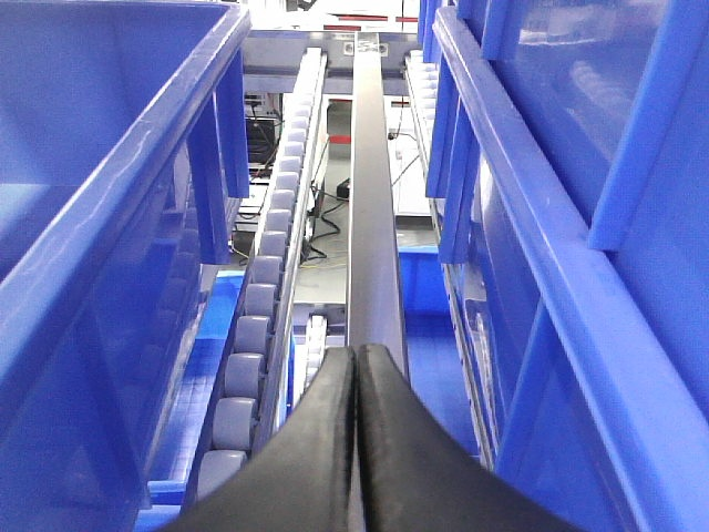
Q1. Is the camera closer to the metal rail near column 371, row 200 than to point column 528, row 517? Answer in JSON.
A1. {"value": false}

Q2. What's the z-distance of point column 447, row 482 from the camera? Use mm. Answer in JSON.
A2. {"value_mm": 68}

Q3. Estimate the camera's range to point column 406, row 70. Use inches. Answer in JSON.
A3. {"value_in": 34.5}

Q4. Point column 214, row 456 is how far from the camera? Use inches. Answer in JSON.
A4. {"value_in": 12.1}

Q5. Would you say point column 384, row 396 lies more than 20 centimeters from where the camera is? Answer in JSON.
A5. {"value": false}

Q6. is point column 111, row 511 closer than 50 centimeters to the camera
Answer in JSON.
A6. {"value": true}

